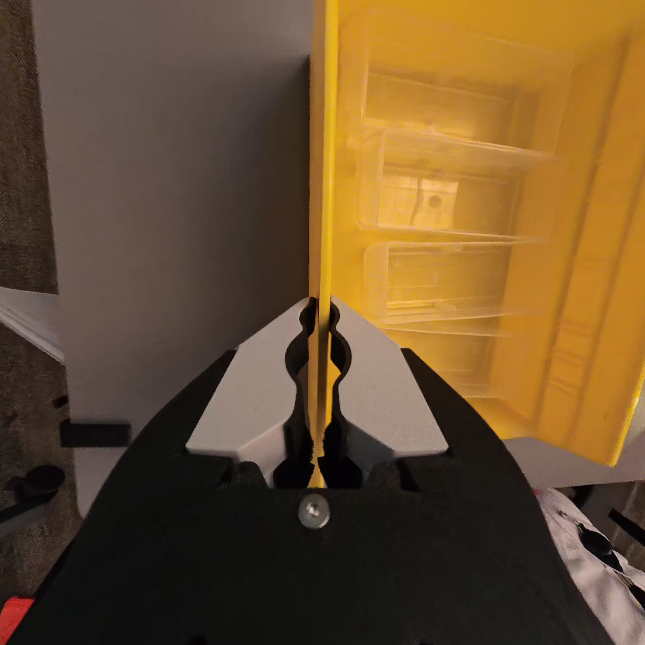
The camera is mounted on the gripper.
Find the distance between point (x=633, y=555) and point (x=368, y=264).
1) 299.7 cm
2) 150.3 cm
1
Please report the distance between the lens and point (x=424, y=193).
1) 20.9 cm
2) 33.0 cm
1
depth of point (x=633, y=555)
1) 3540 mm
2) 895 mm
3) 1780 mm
3
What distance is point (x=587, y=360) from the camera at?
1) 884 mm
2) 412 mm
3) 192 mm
3
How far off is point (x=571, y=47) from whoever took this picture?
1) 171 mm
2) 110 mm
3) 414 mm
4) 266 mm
1
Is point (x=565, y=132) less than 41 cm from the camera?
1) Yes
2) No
1
